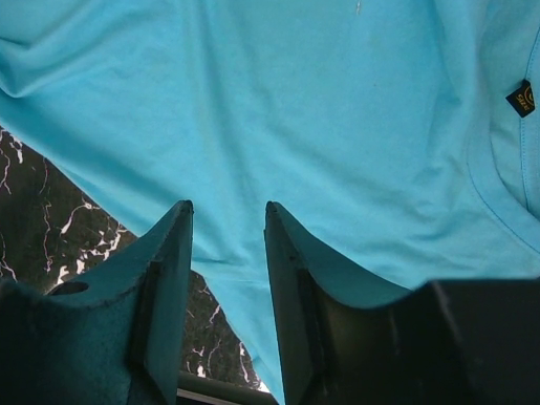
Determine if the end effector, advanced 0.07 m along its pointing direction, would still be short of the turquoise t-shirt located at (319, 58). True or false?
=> True.
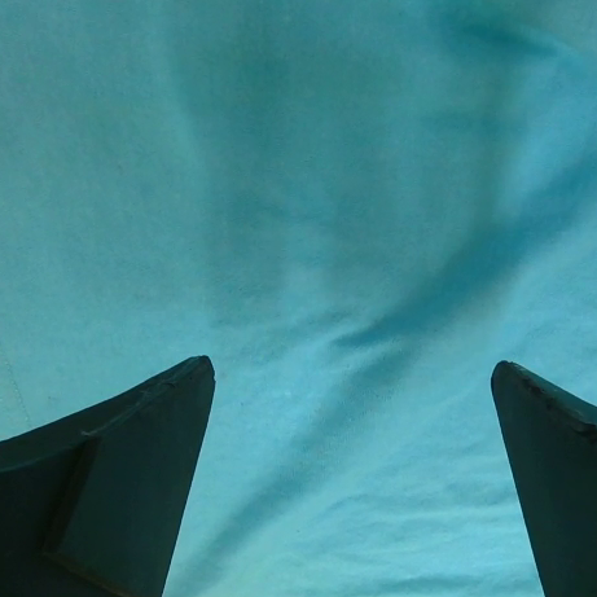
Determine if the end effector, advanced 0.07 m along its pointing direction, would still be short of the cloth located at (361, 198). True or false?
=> False.
